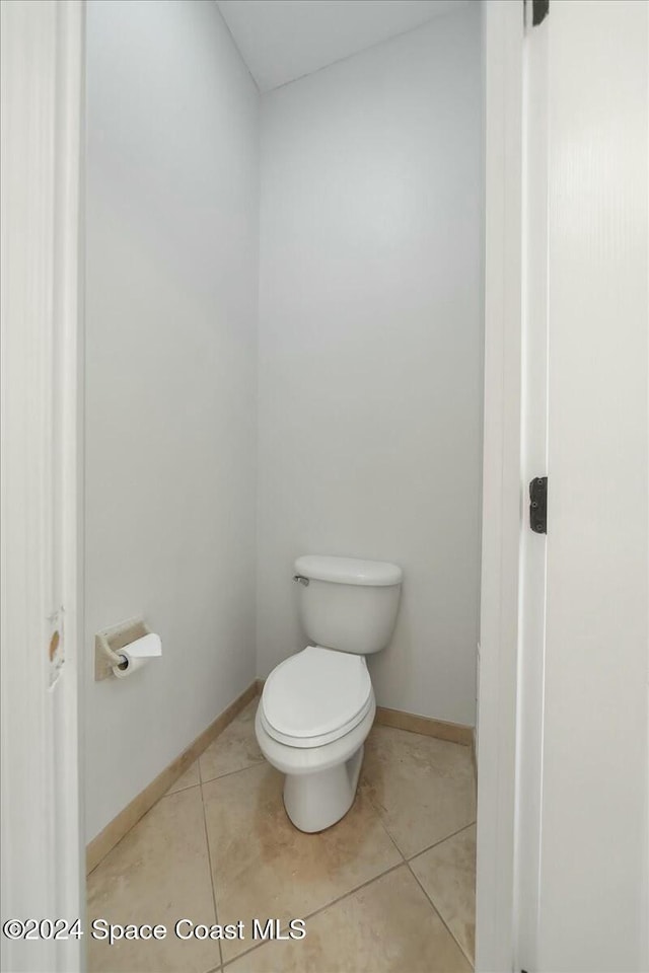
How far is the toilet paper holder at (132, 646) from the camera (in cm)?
105.1
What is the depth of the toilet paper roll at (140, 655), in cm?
104.3
